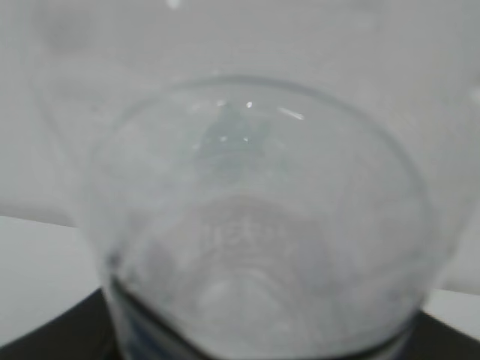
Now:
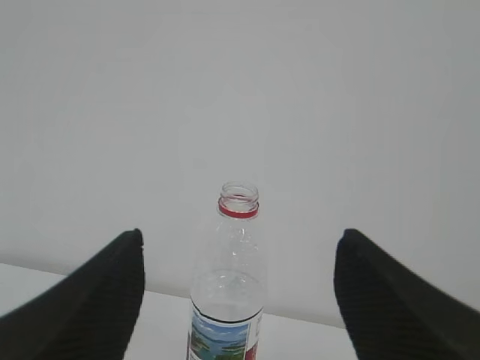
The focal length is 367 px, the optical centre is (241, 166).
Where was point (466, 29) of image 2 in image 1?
out of view
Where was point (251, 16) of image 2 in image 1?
out of view
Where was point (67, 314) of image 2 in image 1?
on the gripper
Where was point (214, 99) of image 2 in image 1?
out of view
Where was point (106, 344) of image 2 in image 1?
on the gripper
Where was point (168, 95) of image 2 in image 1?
out of view
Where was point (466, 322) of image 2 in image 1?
on the gripper
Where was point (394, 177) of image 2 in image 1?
out of view
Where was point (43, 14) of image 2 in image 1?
out of view
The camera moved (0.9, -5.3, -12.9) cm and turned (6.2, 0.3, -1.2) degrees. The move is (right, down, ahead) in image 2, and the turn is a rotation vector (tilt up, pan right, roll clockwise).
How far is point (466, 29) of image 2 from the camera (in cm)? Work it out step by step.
Same point in image 1: out of view, so can't triangulate
Estimated depth ~ 34.2 cm
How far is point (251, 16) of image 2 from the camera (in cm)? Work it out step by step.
Same point in image 1: out of view, so can't triangulate
Estimated depth ~ 36.7 cm
